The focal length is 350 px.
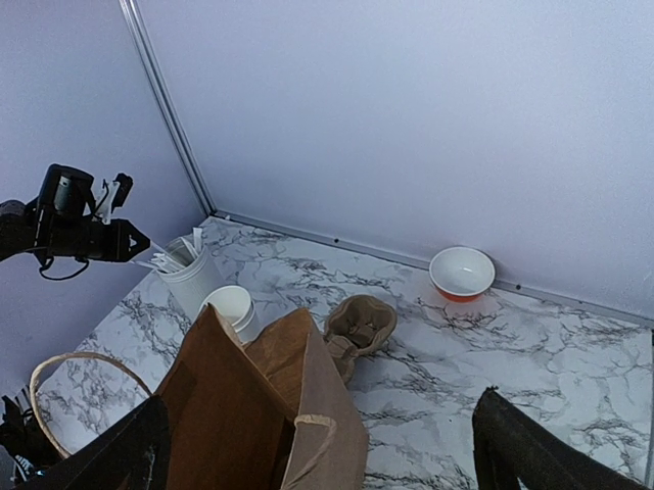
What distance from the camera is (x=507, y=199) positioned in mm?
515

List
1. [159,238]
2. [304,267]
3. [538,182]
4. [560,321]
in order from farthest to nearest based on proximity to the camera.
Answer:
[159,238] > [304,267] > [560,321] > [538,182]

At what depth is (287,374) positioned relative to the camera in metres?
0.292

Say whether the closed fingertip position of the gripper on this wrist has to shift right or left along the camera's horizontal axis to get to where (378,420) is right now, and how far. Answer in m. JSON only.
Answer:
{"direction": "right", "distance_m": 0.087}

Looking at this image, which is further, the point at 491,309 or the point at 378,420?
the point at 491,309

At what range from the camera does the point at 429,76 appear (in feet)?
1.512

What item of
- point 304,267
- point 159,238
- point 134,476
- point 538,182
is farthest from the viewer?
point 159,238

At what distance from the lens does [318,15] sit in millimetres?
482

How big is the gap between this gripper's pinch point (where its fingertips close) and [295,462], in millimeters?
115

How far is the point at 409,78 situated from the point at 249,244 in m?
0.543

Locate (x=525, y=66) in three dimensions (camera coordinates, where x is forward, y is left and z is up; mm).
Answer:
(372, -275, 232)

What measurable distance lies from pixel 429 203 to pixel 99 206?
0.553 metres

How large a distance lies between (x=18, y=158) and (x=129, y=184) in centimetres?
35.1

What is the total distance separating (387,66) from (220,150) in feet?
1.645

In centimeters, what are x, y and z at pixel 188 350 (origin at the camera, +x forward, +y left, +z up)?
(25.5, 10.2, -8.5)

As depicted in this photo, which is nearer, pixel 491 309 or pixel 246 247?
pixel 491 309

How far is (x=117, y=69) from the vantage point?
2.267ft

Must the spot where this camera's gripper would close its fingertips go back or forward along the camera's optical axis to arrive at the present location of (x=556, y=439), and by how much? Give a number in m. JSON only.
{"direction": "back", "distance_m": 0.032}

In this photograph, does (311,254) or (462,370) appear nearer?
(462,370)

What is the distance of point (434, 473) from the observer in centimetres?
38.6

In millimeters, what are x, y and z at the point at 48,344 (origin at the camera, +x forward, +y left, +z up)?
(670, 668, -254)

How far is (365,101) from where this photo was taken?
54.8 centimetres

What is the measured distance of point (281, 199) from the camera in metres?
0.834

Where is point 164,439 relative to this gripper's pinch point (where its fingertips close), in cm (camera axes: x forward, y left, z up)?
(-0.6, 4.7, -0.7)

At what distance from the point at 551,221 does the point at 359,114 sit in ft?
1.212

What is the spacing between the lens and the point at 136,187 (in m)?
0.825

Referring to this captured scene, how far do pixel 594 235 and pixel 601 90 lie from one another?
239mm
